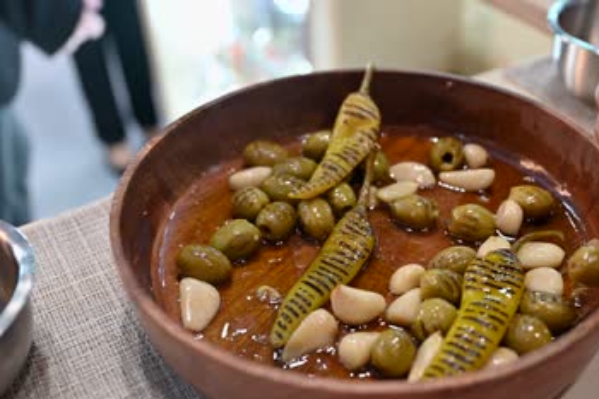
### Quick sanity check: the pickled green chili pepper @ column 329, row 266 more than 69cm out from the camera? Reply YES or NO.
NO

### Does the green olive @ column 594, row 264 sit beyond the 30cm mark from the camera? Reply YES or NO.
YES

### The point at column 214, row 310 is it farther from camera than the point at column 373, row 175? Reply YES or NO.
NO

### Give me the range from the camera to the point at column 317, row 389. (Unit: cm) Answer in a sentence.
The point at column 317, row 389 lies at roughly 39.7cm from the camera.

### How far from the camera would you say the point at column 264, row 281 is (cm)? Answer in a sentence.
The point at column 264, row 281 has a depth from the camera of 48.7cm.

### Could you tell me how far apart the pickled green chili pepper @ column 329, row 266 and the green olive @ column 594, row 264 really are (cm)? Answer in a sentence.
The segment joining the pickled green chili pepper @ column 329, row 266 and the green olive @ column 594, row 264 has a length of 11.3cm.

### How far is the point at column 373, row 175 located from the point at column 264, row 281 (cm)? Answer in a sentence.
In the real scene, the point at column 373, row 175 and the point at column 264, row 281 are separated by 8.9cm, point to point.

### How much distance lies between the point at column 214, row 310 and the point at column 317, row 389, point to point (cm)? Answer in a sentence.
In the real scene, the point at column 214, row 310 and the point at column 317, row 389 are separated by 8.6cm, point to point.

